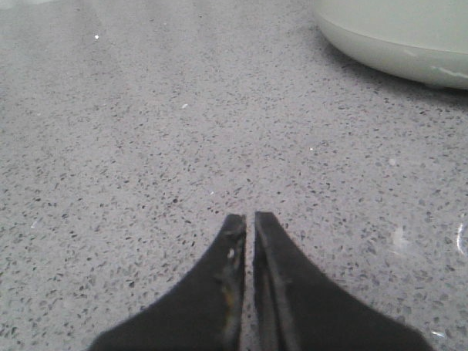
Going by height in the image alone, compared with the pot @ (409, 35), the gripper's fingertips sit lower.
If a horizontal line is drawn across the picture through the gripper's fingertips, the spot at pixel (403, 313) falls below it.
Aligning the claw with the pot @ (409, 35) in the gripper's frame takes 9.3 centimetres to the right and 5.7 centimetres up.
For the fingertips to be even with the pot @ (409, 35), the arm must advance 12.5 centimetres.
